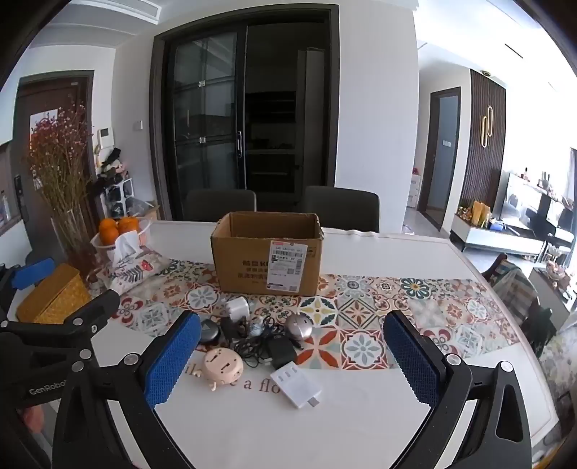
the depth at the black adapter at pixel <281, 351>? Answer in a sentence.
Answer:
The camera is 35.3 cm from the black adapter at pixel <281, 351>.
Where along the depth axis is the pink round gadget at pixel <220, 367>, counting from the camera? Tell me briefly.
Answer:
Close to 30.9 cm.
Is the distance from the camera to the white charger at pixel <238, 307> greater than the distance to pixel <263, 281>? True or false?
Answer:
false
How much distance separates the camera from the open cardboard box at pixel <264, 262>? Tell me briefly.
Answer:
Approximately 47.2 cm.
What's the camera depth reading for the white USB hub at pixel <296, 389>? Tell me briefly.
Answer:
About 29.9 cm.
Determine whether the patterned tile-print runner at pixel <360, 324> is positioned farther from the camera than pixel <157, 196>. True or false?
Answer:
false
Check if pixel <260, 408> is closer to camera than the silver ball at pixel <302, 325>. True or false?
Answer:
true
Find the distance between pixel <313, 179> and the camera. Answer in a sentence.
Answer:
It's 179.4 cm away.
